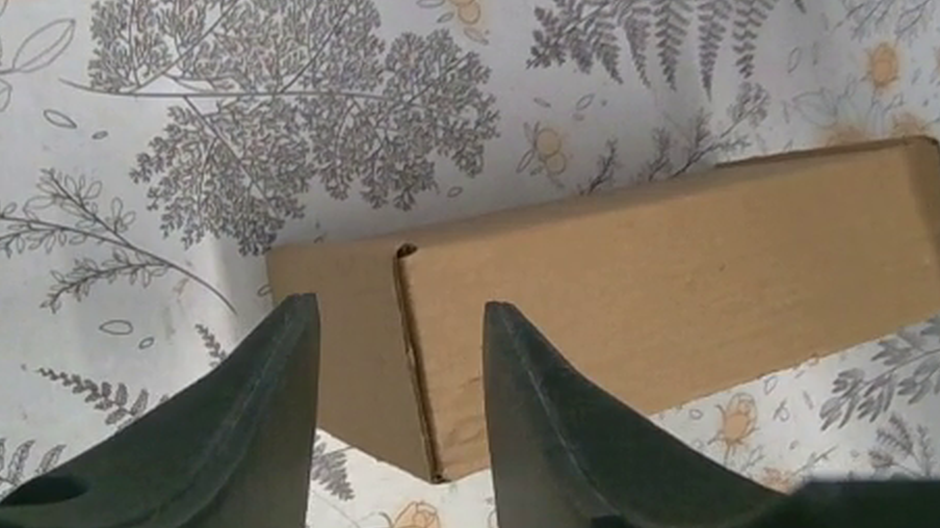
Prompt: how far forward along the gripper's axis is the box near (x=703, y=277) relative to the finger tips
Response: 46 mm along the approach axis.

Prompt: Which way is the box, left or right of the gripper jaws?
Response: The answer is right.

